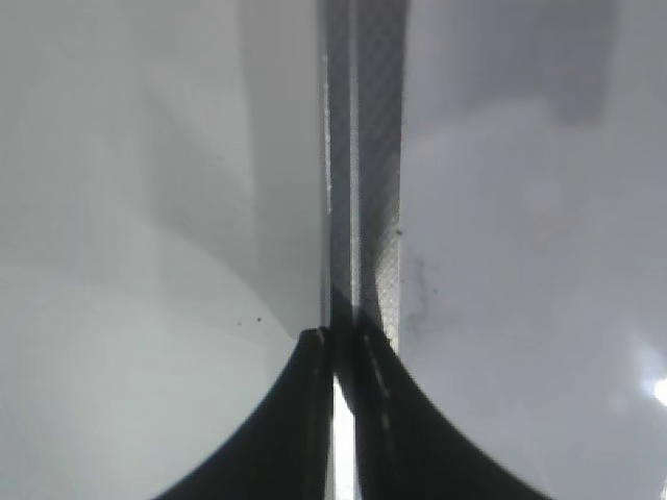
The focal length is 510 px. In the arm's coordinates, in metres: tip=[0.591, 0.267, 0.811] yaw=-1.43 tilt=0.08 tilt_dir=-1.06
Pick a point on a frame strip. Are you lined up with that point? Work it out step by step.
Frame strip: pixel (365, 156)
Where the gripper would land: (341, 357)
Offset right in the image ≈ 0.004 m
Offset up in the image ≈ 0.052 m
Image right, in the arm's axes = (cos(yaw), sin(yaw)) = (cos(-1.43), sin(-1.43)) = (0.140, -0.990)
Image up, in the arm's axes = (-sin(yaw), cos(yaw)) = (0.990, 0.140)
Move = offset right × image right + offset up × image up = 0.004 × (0.140, -0.990) + 0.052 × (0.990, 0.140) = (0.052, 0.003) m
New position = tip + move = (0.591, 0.267) + (0.052, 0.003) = (0.643, 0.270) m
Distance to move = √(0.052² + 0.003²) = 0.052 m
Lined up (within 0.02 m)? 0.052 ≥ 0.02, so no
